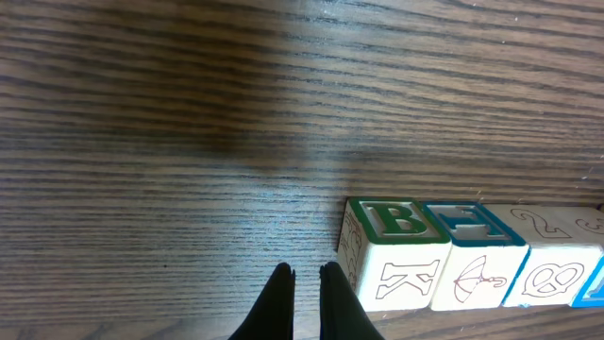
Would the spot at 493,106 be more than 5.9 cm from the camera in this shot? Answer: yes
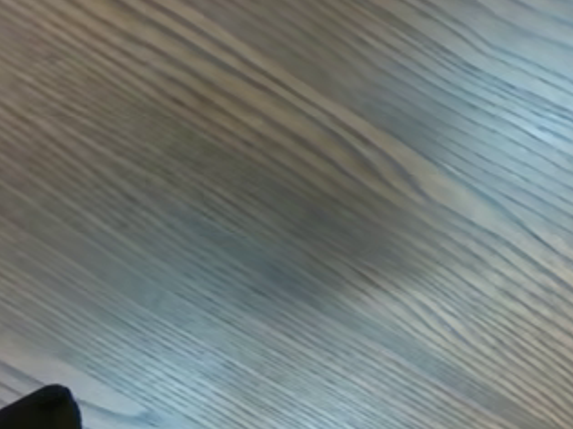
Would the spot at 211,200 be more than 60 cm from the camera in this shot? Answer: no
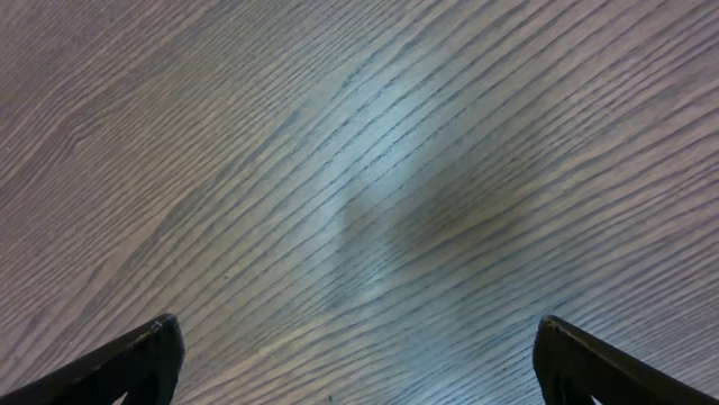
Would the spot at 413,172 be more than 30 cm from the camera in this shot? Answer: no
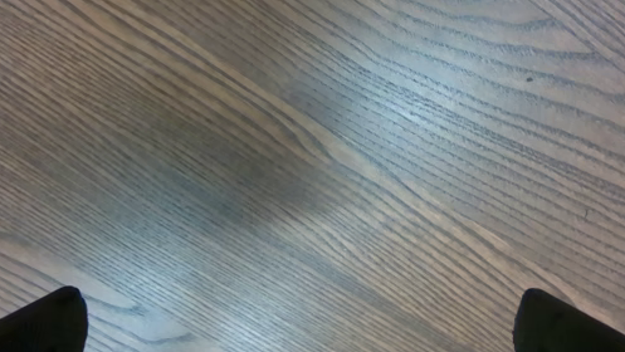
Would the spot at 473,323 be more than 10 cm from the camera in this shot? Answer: yes
